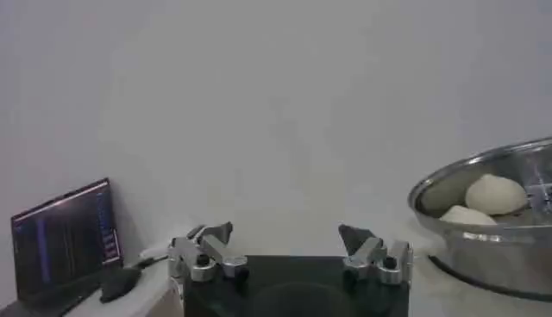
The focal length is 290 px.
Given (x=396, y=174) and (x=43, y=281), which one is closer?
(x=396, y=174)

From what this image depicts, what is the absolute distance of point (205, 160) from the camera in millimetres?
768

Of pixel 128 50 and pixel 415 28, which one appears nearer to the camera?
pixel 415 28

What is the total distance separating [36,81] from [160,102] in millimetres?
409

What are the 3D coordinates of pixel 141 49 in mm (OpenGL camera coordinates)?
(-355, 294, -760)

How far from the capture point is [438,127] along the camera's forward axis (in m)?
0.634

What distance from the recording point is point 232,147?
0.748m

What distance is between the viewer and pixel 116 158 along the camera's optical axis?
32.28 inches

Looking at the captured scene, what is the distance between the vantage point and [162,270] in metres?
0.617

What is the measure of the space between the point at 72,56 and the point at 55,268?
61.9 centimetres

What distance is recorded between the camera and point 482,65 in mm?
596

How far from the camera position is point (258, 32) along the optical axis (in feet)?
2.267

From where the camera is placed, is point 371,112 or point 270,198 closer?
point 371,112

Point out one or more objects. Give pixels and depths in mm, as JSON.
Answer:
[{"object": "laptop", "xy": [65, 237], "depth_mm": 835}]

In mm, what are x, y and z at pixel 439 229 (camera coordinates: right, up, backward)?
(188, -81, -322)

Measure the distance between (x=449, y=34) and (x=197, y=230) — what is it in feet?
2.500

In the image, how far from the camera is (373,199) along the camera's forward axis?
69.5 cm

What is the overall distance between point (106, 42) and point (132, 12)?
0.369 feet
